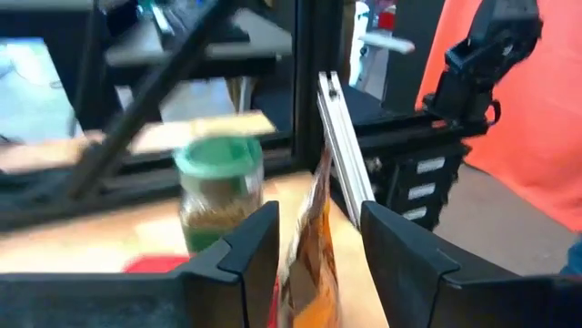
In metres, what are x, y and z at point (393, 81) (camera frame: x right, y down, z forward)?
(0.753, -0.642, 2.214)

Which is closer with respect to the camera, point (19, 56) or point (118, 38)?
point (118, 38)

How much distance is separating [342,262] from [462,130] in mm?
285

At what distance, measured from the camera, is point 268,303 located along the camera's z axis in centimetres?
8.3

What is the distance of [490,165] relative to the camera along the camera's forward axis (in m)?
1.68

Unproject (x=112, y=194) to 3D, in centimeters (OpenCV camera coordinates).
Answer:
(-16.1, 2.5, 26.1)

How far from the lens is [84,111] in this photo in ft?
1.56

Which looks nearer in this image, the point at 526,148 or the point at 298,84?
the point at 298,84

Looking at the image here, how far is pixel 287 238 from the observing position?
24.4 centimetres

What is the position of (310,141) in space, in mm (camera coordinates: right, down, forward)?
(18, -26, 310)

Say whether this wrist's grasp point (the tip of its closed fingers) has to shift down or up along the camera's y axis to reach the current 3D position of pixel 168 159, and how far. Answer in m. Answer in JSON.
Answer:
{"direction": "up", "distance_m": 0.027}

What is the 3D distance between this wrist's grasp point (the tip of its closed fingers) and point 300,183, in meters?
0.20

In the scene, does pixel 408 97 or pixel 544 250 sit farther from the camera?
pixel 408 97

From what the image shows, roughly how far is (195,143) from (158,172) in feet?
0.56

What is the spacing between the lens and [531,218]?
1.41 m

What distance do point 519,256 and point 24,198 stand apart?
1.56 metres

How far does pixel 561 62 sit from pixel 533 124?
0.29m

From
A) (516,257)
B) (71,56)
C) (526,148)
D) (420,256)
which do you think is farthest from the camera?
(526,148)

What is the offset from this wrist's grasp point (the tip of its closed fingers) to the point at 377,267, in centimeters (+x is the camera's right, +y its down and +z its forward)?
(1.6, 1.2, -2.0)

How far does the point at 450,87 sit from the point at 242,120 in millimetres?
294

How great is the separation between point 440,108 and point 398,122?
63 millimetres

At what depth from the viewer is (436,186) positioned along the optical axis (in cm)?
41.0

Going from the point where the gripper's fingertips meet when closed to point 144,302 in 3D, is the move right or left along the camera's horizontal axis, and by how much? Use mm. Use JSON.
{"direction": "left", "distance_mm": 28}

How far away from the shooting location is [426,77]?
1.82m

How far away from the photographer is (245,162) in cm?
14.7

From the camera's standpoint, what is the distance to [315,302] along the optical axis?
132 mm

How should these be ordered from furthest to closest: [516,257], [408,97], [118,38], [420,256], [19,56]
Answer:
[19,56] > [408,97] > [516,257] > [118,38] > [420,256]
